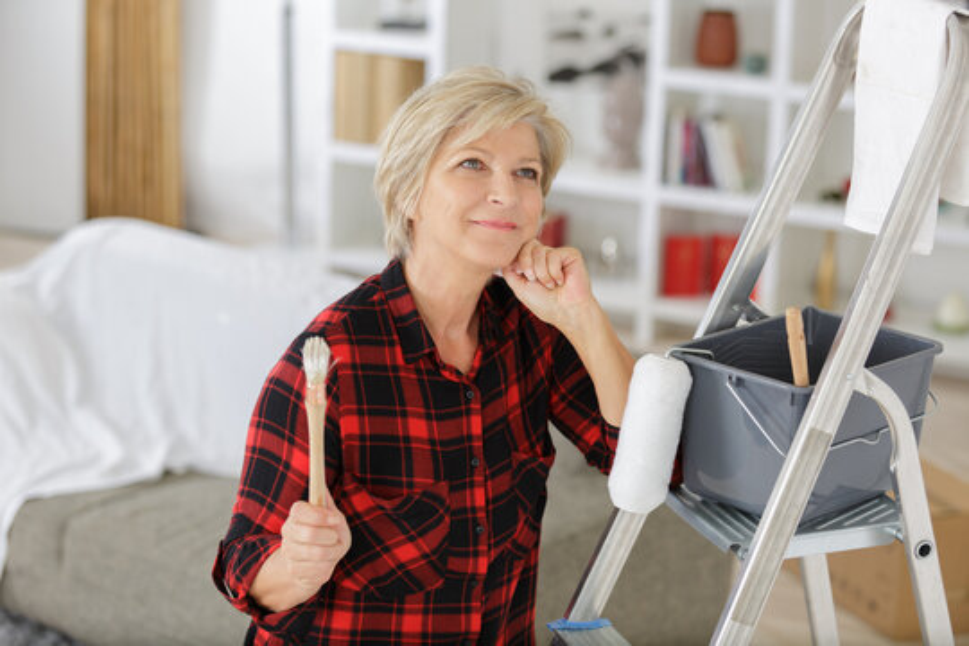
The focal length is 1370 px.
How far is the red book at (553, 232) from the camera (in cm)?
568.0
